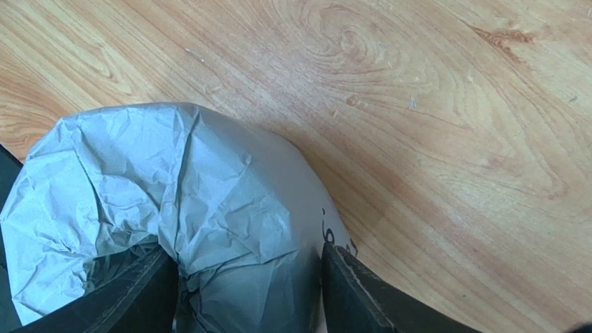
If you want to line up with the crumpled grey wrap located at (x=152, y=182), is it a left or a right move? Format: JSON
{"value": "left"}
